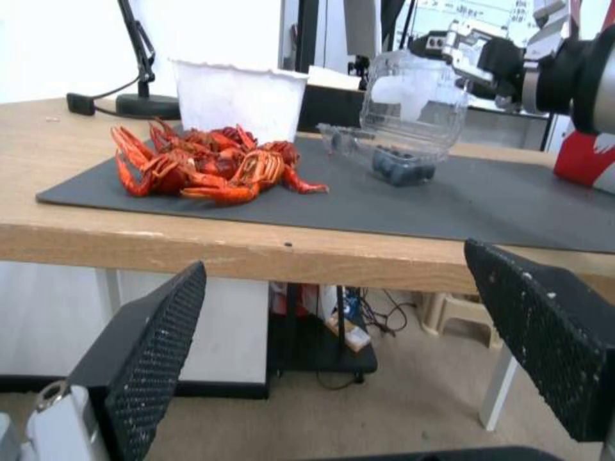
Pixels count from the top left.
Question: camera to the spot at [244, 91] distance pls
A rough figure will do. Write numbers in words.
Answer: Seventeen inches.

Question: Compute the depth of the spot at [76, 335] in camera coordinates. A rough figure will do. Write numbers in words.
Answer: Forty inches.

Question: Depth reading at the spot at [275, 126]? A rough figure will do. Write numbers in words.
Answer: Nineteen inches.

